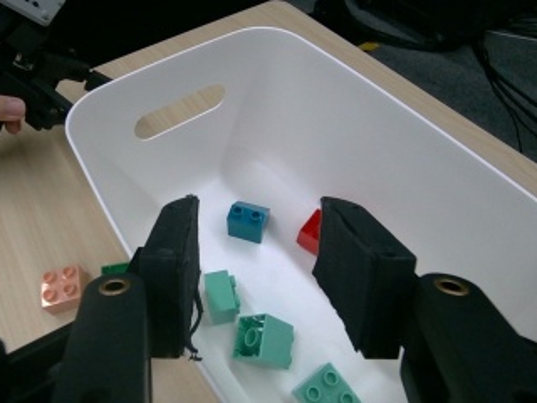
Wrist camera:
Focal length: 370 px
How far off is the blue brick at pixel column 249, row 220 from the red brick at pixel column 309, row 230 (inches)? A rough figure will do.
about 2 in
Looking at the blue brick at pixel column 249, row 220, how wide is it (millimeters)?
about 33 mm
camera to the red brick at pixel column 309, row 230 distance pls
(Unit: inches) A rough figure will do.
about 12 in
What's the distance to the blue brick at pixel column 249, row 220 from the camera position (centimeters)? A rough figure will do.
about 32 cm
